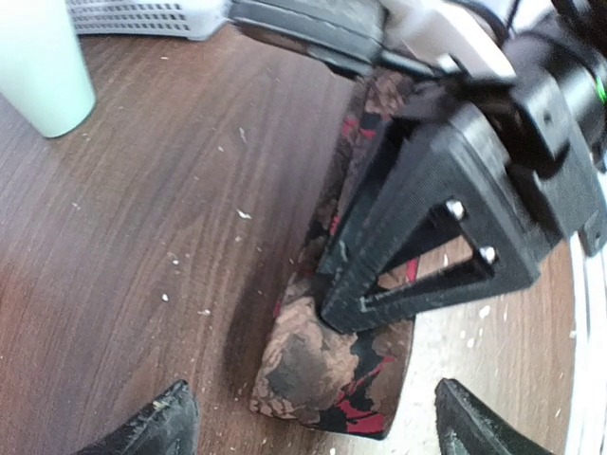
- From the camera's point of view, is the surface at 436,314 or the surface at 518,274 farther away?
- I'd go with the surface at 436,314.
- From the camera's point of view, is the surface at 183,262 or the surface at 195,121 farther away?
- I'd go with the surface at 195,121.
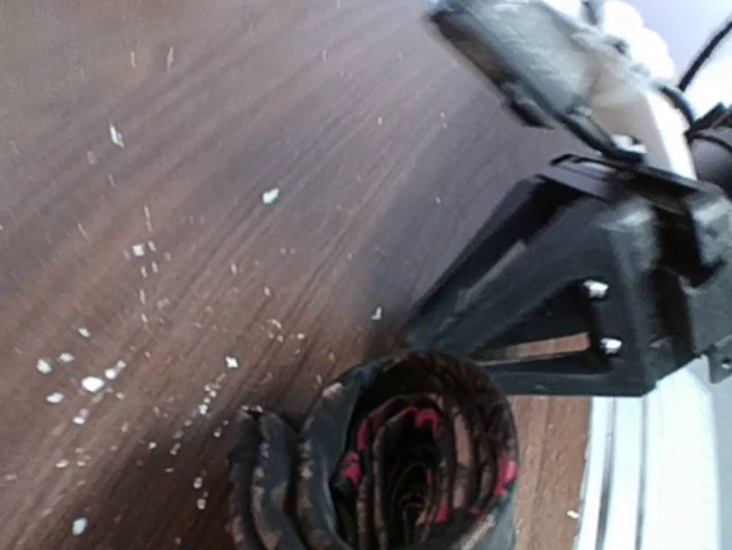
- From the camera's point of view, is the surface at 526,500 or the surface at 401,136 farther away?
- I'd go with the surface at 401,136.
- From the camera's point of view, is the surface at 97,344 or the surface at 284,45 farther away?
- I'd go with the surface at 284,45.
